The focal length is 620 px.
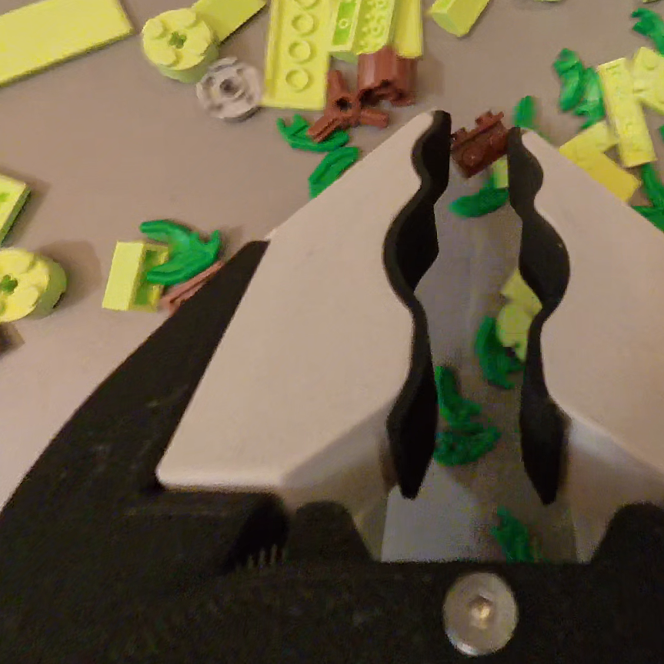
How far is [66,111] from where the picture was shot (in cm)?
17.1

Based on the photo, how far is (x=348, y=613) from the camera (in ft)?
0.190

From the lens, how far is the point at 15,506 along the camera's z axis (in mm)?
78

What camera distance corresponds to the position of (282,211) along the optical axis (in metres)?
0.168

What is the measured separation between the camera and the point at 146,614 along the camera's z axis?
6.6cm

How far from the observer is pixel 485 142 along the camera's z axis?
159mm
